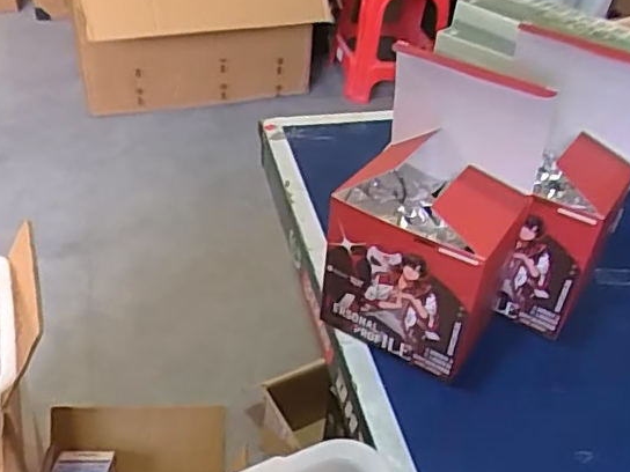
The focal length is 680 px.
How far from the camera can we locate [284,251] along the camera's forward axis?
1.84 meters

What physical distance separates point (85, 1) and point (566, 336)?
2.06m

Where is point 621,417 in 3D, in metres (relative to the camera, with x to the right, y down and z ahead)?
(0.203, 0.120, 0.455)

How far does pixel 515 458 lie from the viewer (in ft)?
1.39

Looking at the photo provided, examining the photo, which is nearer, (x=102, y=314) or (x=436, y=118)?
(x=436, y=118)

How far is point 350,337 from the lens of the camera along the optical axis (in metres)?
0.49

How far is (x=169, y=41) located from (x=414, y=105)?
1886 millimetres

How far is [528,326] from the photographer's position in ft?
1.66

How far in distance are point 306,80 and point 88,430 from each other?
1.81m

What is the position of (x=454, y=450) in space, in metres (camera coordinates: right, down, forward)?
(0.087, 0.134, 0.426)

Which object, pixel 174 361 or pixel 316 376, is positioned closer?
pixel 316 376

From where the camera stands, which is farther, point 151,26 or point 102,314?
point 151,26

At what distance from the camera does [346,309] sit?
478mm

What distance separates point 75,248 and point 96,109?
891 mm

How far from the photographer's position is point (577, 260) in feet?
1.50

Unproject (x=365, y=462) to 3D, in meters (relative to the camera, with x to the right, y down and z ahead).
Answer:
(0.030, 0.136, 0.412)

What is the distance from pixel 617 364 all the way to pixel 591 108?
0.601 ft

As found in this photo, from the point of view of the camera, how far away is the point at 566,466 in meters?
0.42

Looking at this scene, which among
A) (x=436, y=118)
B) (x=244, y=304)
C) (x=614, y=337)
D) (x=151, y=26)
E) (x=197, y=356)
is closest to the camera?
(x=436, y=118)

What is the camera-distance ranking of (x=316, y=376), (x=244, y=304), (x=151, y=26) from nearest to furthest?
(x=316, y=376)
(x=244, y=304)
(x=151, y=26)

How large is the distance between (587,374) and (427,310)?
0.446 ft

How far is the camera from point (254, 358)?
5.472 ft

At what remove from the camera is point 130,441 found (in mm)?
1025
